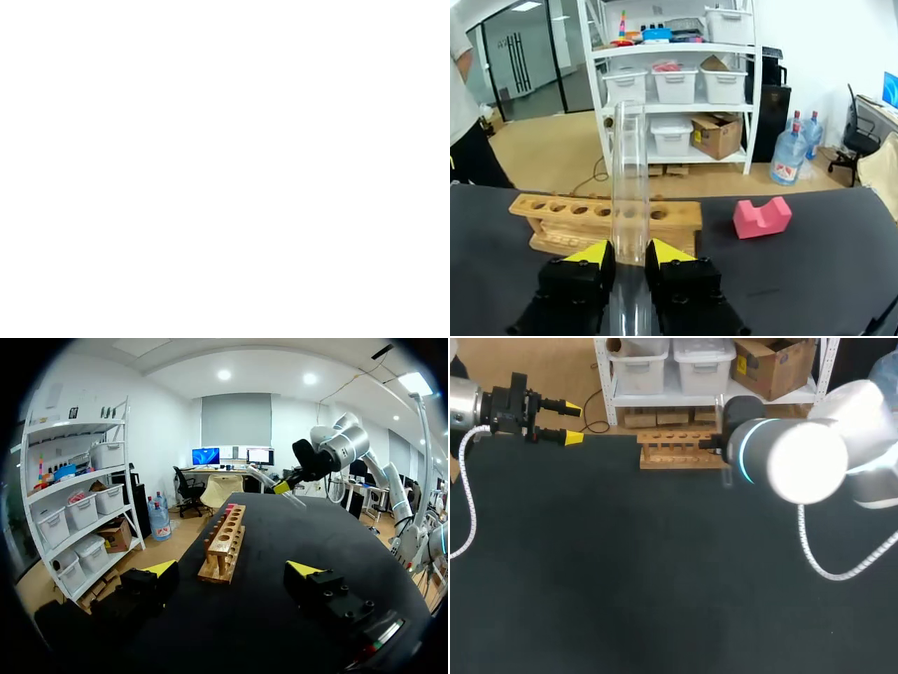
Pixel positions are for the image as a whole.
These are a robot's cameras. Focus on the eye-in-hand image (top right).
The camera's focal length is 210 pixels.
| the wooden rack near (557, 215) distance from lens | 0.2 meters. |
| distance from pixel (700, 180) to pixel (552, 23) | 3.1 meters. |
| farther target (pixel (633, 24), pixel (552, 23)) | Pixel (552, 23). |
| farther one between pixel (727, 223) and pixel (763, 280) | Pixel (727, 223). |
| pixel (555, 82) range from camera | 2.9 meters. |
